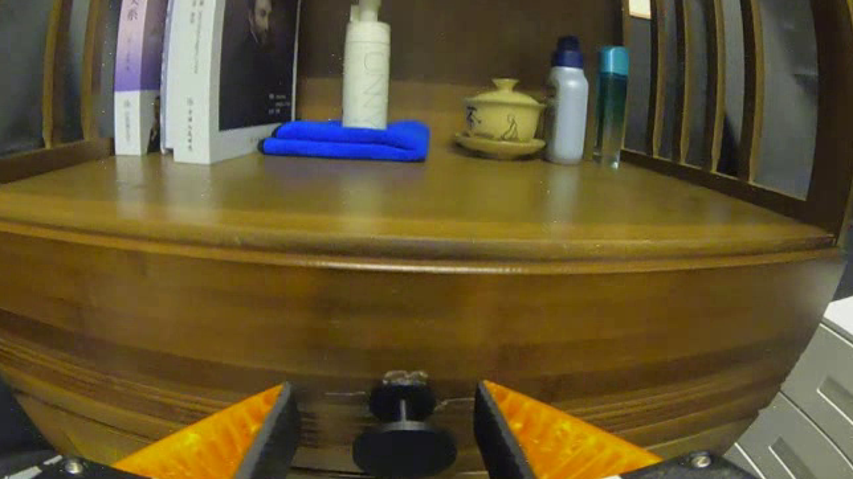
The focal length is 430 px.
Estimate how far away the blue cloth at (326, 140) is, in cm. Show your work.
True size ≈ 13.7 cm
Edge pixels: (262, 140), (428, 140)
Size in the image = 428 − 262 = 166 px
Depth = focal length × true size / size in the image = 430 × 13.7 / 166 = 35.5 cm
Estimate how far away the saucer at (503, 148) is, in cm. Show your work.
True size ≈ 7.3 cm
Edge pixels: (459, 144), (538, 150)
Size in the image = √((538 − 459)² + (150 − 144)²) = 79 px
Depth = focal length × true size / size in the image = 430 × 7.3 / 79 = 39.7 cm
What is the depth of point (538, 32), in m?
0.456
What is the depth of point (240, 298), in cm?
15.6
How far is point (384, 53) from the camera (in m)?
0.375
